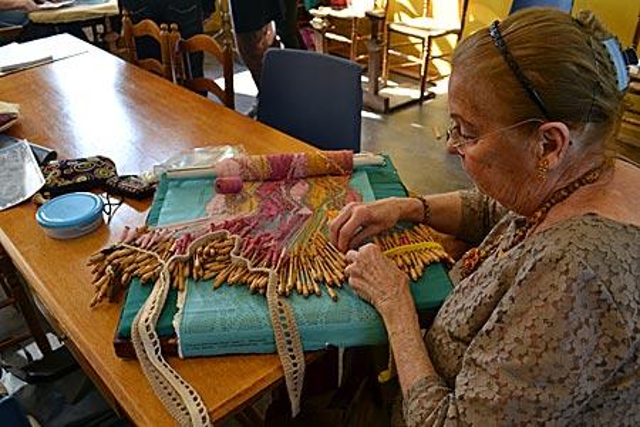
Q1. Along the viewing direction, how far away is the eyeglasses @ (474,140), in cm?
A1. It's about 102.7 cm away.

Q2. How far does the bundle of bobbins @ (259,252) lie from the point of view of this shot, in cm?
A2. The camera is 118.2 cm from the bundle of bobbins @ (259,252).

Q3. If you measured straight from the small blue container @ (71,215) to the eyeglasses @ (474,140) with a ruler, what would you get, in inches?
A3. Somewhere around 25.3 in.

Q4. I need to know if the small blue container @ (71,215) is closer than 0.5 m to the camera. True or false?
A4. false

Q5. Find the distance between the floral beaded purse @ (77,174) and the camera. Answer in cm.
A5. 143.5 cm, roughly.

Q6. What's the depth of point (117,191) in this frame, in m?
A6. Roughly 1.407 m from the viewpoint.

